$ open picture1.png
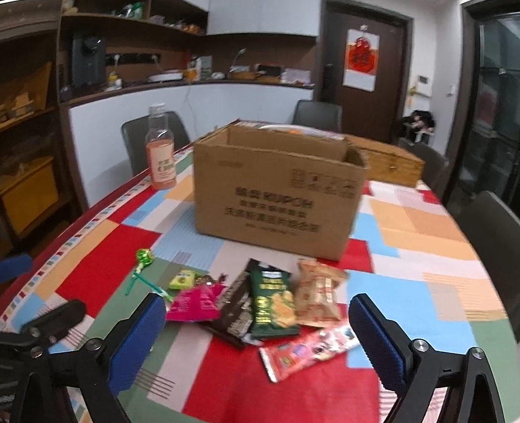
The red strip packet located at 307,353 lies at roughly 20.1 cm from the camera.
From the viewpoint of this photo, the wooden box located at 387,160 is 61.3 cm away.
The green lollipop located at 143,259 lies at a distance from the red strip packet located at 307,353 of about 24.2 cm.
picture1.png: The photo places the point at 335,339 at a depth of 21.3 cm.
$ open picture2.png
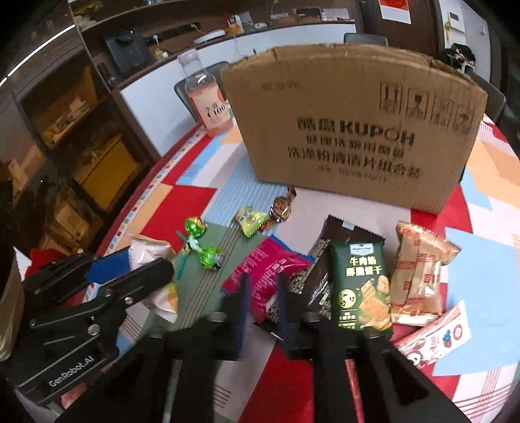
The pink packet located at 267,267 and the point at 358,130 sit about 13.4 cm from each other.
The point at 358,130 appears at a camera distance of 13.8 cm.
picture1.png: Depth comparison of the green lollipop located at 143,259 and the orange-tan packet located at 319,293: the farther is the green lollipop.
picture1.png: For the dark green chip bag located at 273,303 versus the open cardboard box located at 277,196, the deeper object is the open cardboard box.
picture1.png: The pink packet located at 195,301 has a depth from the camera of 21.4 cm.
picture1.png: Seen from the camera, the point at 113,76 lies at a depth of 115.7 cm.
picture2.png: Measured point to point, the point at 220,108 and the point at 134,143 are 83.7 cm apart.
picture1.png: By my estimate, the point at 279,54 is 196.1 cm from the camera.
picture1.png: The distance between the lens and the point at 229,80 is 196.2 cm.
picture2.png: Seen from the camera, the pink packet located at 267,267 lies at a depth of 15.3 cm.
